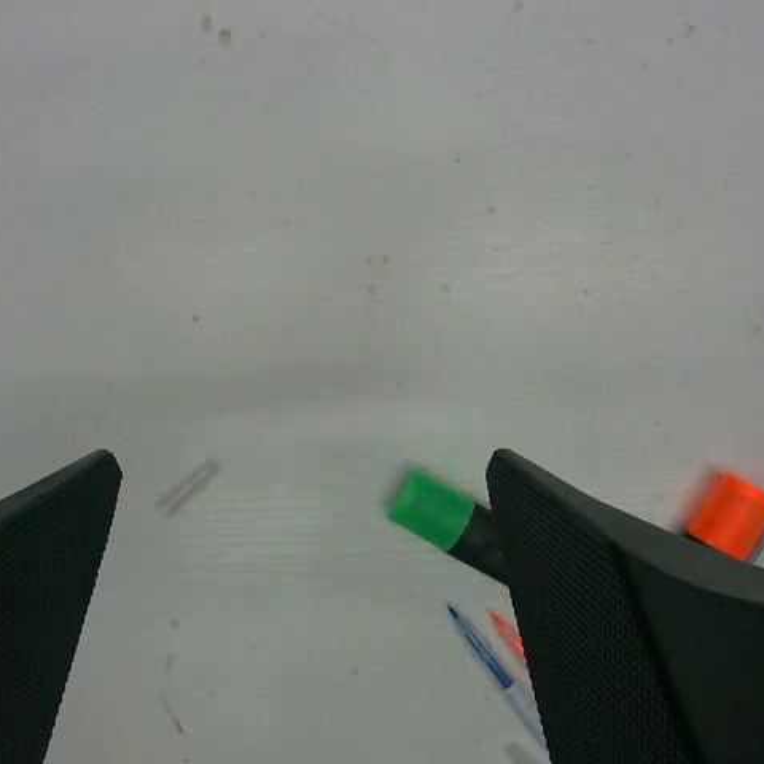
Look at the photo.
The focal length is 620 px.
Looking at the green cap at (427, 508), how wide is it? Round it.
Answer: about 3 centimeters
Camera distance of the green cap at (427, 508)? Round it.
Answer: about 28 centimeters
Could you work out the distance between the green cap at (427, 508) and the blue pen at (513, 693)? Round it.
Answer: about 10 centimeters
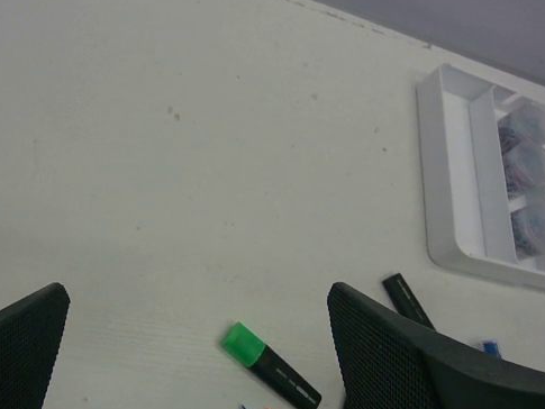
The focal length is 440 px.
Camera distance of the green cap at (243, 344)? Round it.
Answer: about 38 centimeters
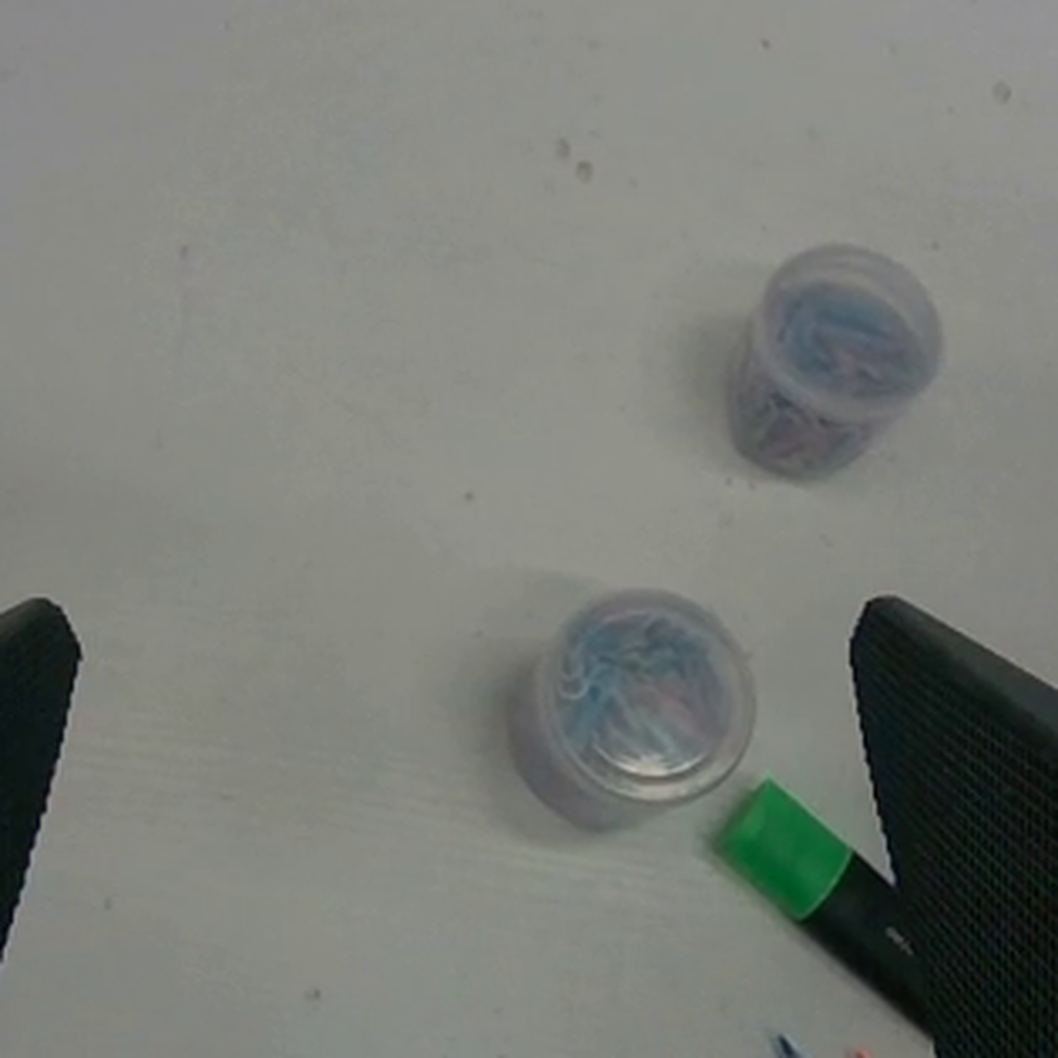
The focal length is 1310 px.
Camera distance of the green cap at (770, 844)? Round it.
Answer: about 38 centimeters
